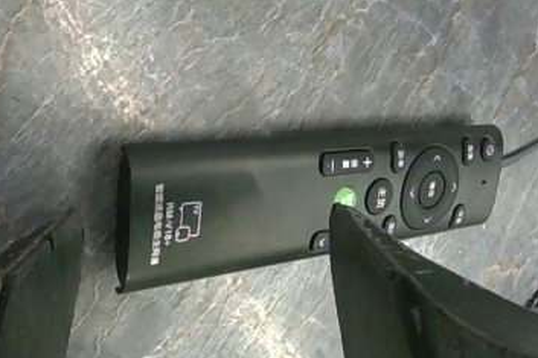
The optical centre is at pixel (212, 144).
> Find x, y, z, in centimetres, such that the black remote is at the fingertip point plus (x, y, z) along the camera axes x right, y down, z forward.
(0.1, -0.3, 0.8)
